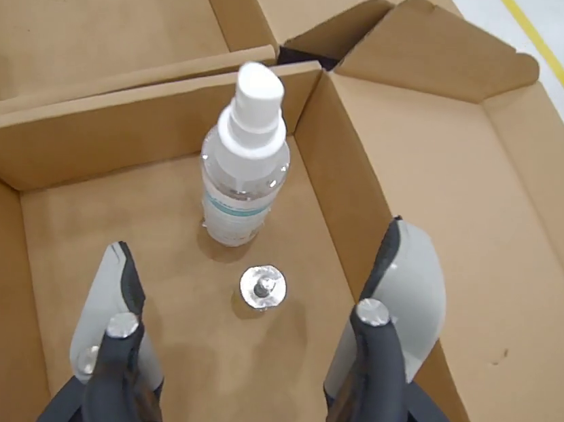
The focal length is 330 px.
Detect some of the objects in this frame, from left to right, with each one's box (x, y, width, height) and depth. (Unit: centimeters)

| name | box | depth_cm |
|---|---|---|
| white spray bottle | [200, 62, 90, 184] | 12.1 |
| silver metal knob | [239, 265, 48, 46] | 21.0 |

